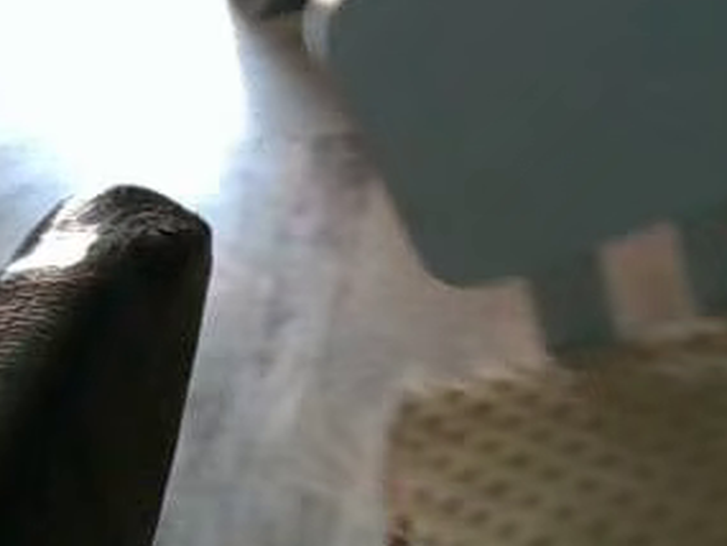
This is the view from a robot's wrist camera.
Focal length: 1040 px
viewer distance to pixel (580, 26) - 49.4 centimetres
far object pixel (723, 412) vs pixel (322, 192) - Pixel (322, 192)
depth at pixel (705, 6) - 49.9 centimetres
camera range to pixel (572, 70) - 50.4 centimetres
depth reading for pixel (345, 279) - 126.6 centimetres
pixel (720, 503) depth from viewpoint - 48.3 centimetres
